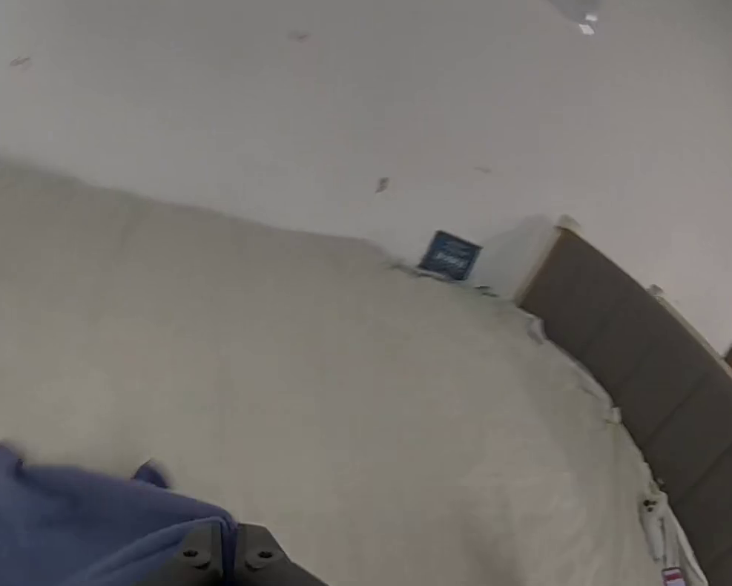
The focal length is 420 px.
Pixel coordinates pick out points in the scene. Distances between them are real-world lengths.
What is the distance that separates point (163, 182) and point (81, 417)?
76.7 centimetres

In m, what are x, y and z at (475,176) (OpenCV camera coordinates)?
(0.327, -0.335, 1.198)

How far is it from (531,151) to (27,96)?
1.368 m

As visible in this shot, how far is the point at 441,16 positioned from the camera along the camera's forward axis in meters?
0.940

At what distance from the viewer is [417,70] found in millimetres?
998

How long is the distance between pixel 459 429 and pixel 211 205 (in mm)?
787

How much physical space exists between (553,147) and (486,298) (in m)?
0.519

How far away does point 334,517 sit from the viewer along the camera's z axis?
1.269ft

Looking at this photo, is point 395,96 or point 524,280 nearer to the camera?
point 395,96

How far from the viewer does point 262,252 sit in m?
0.839

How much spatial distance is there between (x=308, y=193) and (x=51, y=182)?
0.637 m

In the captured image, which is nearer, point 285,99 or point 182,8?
point 182,8

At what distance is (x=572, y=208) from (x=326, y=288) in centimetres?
100.4

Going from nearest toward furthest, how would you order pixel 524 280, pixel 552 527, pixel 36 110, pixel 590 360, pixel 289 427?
pixel 289 427 → pixel 552 527 → pixel 36 110 → pixel 590 360 → pixel 524 280

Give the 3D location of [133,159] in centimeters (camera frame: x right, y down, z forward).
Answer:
(-54.1, -34.6, 88.4)

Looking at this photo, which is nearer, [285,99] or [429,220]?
[285,99]

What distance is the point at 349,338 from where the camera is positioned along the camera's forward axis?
691 mm

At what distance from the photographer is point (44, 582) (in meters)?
0.185

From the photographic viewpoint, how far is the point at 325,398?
53.6 centimetres

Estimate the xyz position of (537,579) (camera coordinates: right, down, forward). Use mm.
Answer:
(251, 347, 444)

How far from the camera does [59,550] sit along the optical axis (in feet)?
0.695

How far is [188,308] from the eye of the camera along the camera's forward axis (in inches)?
22.01

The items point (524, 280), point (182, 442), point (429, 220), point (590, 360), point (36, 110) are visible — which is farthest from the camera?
point (524, 280)
